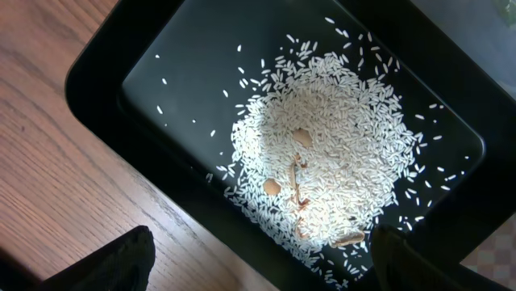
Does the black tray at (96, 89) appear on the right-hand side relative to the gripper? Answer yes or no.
No
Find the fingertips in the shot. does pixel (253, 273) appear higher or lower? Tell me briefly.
Pixel (253, 273) is lower in the shot.
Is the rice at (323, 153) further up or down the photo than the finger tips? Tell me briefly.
The rice at (323, 153) is further up in the photo.
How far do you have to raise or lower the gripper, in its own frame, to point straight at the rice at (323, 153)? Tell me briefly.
You'd move 21 millimetres down.
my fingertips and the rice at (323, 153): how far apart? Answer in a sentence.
The straight-line distance between the gripper tips and the rice at (323, 153) is 118 millimetres.
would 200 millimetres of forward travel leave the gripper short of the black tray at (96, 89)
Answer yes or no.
No
